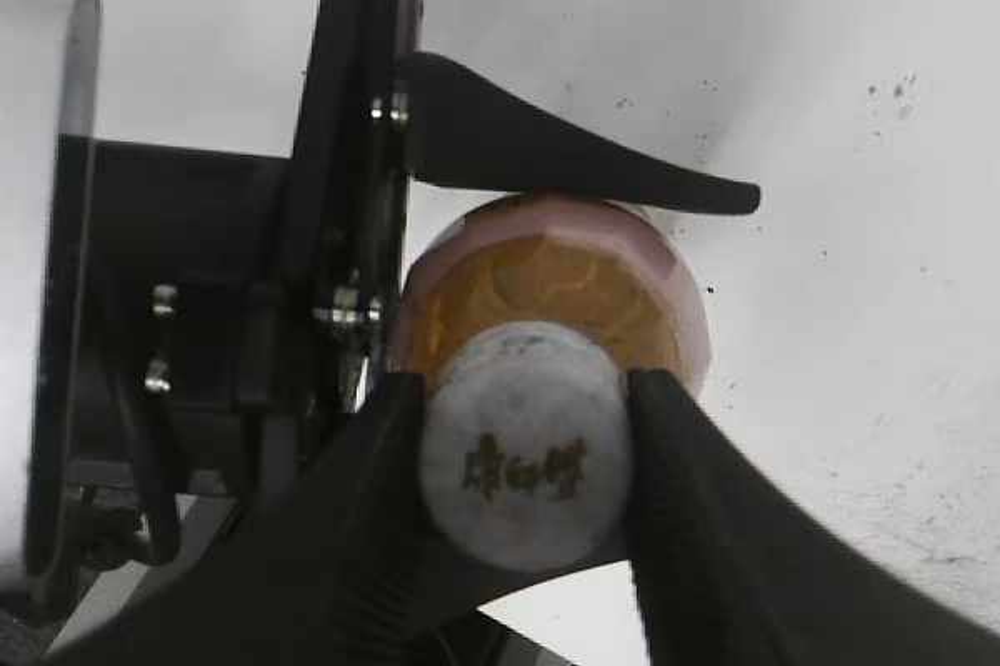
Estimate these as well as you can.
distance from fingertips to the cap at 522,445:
23 millimetres
